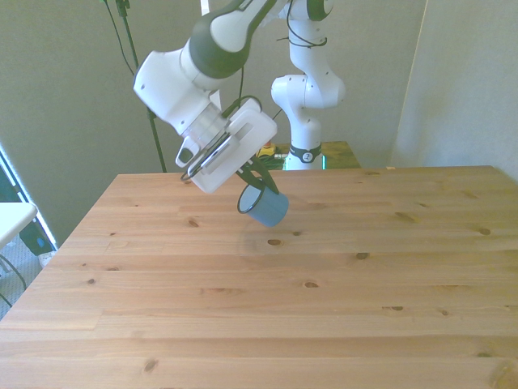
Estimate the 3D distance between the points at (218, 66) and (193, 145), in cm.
14.6
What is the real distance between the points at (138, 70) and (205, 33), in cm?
13.1
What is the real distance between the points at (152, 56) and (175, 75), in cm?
4.7
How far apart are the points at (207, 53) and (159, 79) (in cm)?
9.5
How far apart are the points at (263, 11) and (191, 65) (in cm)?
16.8
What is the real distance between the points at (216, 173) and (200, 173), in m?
0.033
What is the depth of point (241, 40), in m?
0.513
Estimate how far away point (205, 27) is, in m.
0.489
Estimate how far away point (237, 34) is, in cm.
50.7
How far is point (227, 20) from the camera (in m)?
0.503
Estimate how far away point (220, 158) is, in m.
0.611
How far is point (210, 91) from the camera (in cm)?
60.2
